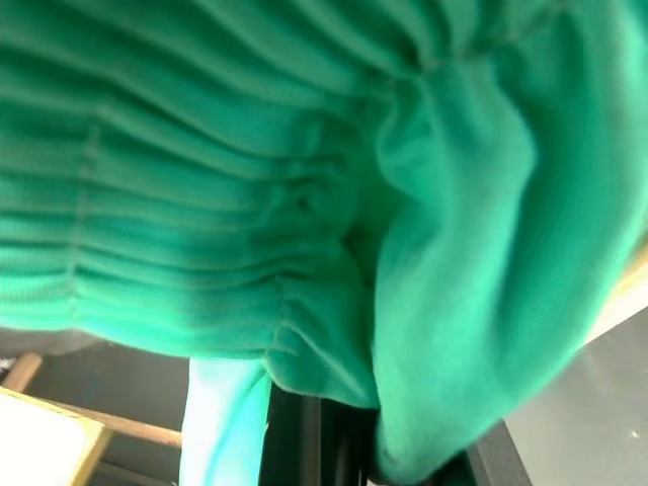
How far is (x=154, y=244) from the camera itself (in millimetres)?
74

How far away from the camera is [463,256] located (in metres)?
0.082

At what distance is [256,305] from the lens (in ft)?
0.249

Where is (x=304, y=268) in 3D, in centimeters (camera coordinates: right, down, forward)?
(-0.3, 0.5, 7.7)

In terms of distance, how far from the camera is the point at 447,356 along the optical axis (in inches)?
2.91

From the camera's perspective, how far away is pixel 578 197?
0.087 m

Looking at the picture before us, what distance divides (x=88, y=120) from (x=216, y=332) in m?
0.056

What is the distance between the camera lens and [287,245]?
7.7cm

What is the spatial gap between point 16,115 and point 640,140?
5.31 inches

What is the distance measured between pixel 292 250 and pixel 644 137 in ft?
0.260

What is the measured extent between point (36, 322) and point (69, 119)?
4.4 cm

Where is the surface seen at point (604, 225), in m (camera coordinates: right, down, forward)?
(0.062, -0.004, 0.086)

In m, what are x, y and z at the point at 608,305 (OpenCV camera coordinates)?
(0.065, 0.014, 0.089)

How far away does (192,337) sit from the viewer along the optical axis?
0.077 meters

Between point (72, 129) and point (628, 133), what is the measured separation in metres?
0.121

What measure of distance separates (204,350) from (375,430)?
1.41 inches

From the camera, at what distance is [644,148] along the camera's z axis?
85 millimetres

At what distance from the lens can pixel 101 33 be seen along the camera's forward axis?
0.276 ft
